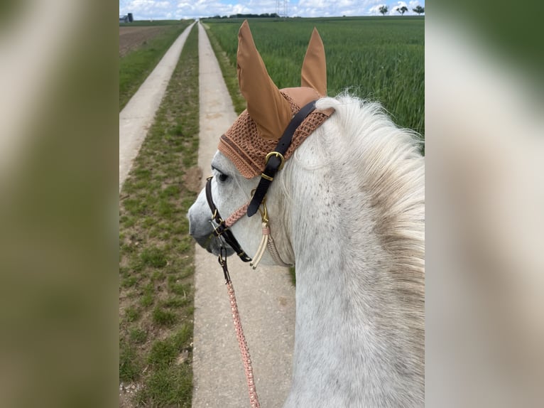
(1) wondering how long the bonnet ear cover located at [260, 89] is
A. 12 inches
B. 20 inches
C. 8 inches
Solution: C
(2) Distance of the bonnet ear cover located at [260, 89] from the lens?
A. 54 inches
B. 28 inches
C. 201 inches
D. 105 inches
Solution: B
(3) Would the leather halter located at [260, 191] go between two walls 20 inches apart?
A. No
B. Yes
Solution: B
